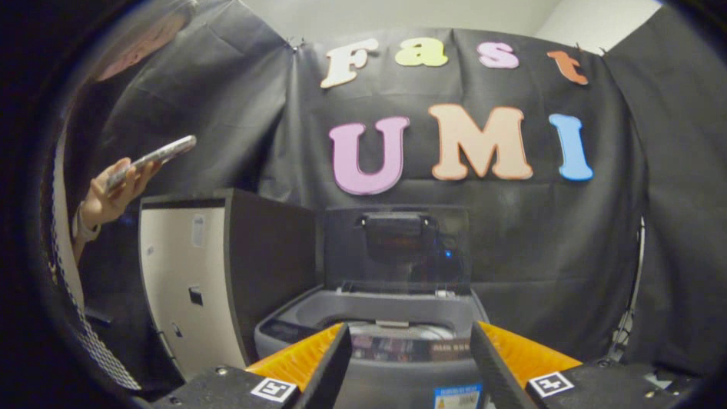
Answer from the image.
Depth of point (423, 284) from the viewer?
Approx. 501 millimetres.

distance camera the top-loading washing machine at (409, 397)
Approx. 214 millimetres.

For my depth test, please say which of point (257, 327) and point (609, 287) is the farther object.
Point (609, 287).

